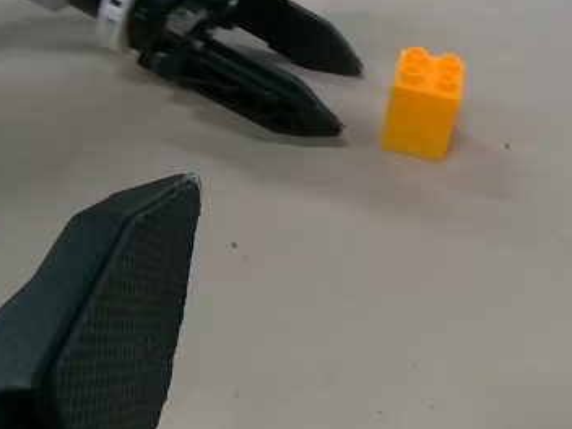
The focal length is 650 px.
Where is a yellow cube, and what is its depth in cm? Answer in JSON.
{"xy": [424, 101], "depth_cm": 27.8}
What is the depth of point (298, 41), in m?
0.33
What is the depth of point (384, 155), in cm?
29.0
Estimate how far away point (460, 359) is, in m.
0.21
